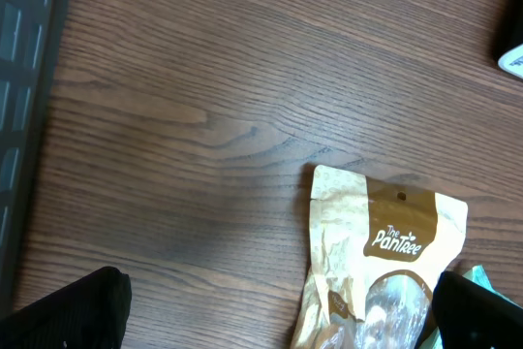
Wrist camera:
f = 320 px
How far is the brown PanTree pouch in front of your fingers, counting only the direction they point? [mm] Number only. 124
distance left right from fingers to the brown PanTree pouch? [mm] Number only. Count right as positive. 84
